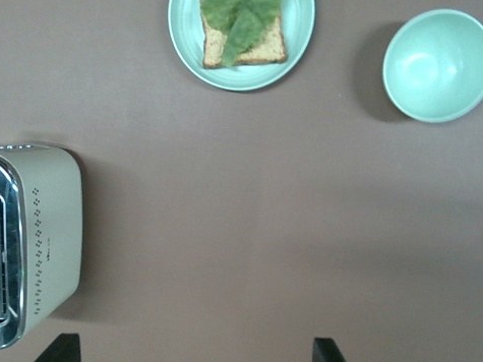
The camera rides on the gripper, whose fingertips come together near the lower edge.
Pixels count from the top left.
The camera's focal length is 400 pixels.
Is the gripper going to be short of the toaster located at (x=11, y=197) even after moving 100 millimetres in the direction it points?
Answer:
yes
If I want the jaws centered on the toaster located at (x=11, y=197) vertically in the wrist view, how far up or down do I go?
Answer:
51 millimetres up
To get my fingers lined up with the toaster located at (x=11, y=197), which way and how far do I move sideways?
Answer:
230 millimetres to the left
